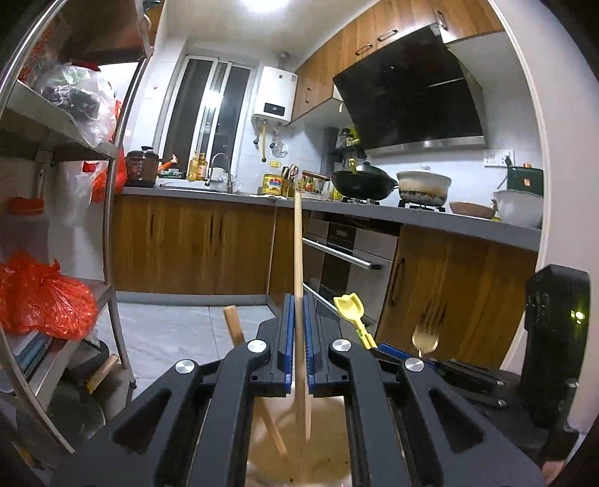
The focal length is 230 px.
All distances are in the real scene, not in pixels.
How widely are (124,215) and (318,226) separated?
3.902ft

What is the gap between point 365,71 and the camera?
1005 mm

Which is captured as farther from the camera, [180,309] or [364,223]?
[180,309]

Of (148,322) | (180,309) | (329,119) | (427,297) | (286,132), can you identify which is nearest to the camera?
(427,297)

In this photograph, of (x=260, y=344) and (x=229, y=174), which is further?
(x=229, y=174)

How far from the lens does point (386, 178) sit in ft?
3.43

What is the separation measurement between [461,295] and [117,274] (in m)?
1.75

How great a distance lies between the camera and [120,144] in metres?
0.50

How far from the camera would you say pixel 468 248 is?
16.64 inches

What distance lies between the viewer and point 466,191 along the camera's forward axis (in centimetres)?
86.8

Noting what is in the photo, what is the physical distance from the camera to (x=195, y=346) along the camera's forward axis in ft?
3.42

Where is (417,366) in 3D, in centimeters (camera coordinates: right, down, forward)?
(4.3, 4.3, 6.6)

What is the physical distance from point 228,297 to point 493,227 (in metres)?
1.54

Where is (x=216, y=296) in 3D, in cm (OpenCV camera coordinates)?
(-55.4, 34.7, 150.5)

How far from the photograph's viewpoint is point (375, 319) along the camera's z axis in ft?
2.27

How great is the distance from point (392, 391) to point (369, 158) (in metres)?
1.68

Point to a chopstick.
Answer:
(298, 243)

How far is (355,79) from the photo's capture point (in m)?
1.10
